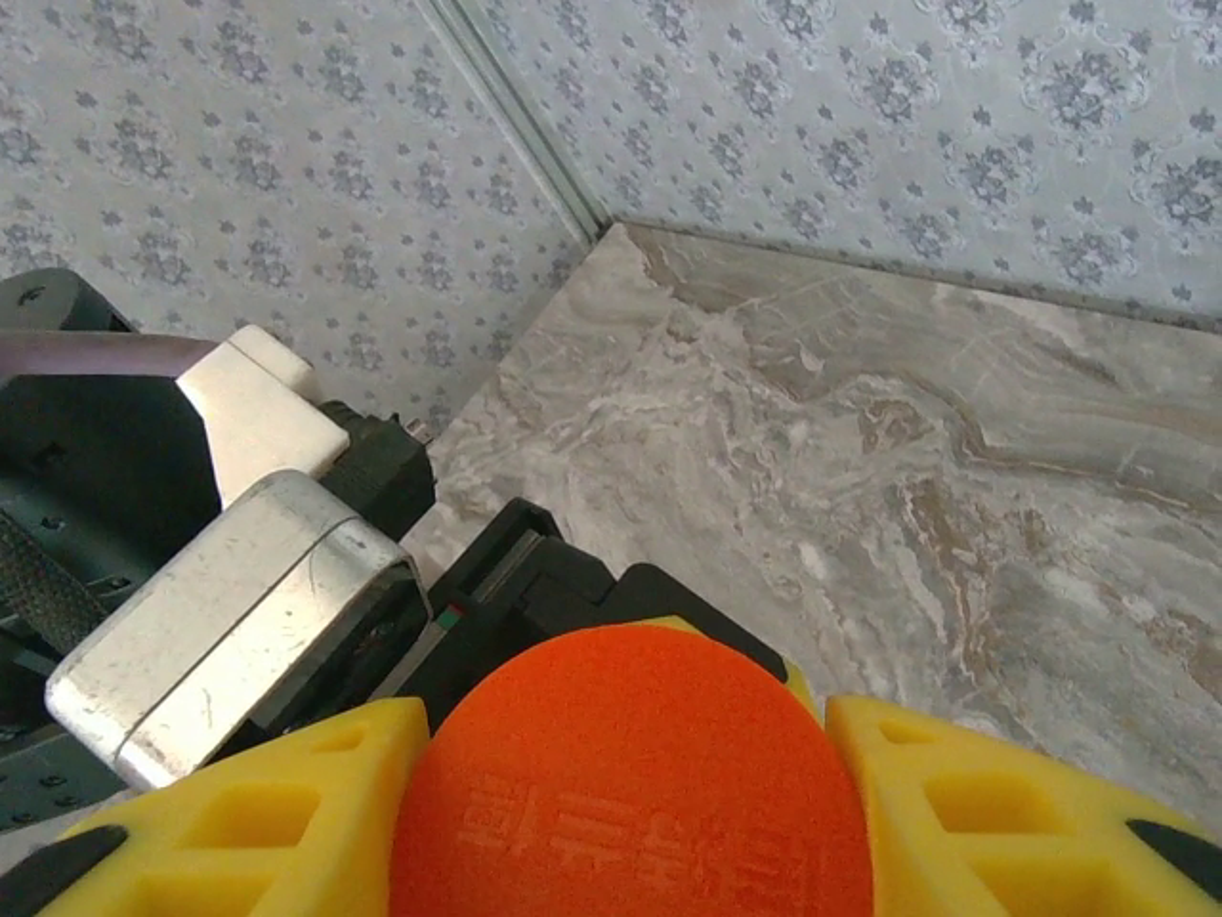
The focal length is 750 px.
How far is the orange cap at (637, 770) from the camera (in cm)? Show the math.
Actual size ≈ 4.5 cm
Edges: (415, 770), (846, 770)
Size in pixels = 846 − 415 = 431 px
Distance = focal length × actual size / size in pixels = 750 × 4.5 / 431 = 7.8 cm
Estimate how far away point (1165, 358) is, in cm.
47.6
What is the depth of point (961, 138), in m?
0.49
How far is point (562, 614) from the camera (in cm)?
15.5
